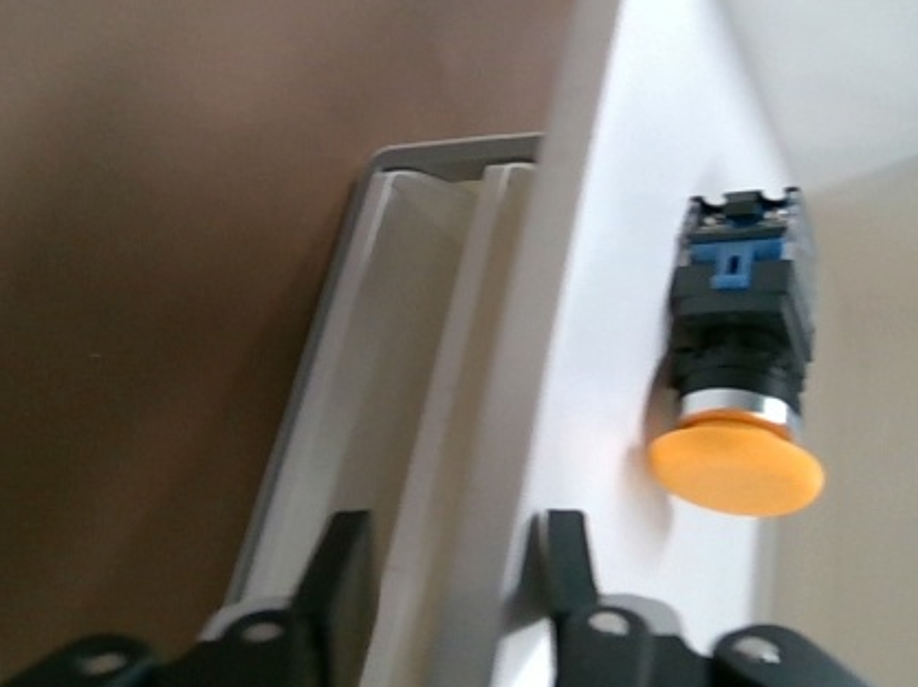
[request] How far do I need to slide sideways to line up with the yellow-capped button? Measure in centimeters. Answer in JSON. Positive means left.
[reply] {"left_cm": -6.2}
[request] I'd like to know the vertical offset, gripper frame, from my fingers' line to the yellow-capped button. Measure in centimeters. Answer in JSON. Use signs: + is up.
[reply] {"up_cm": 0.5}
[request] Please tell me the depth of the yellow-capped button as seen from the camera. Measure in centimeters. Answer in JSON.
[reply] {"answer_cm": 20.1}
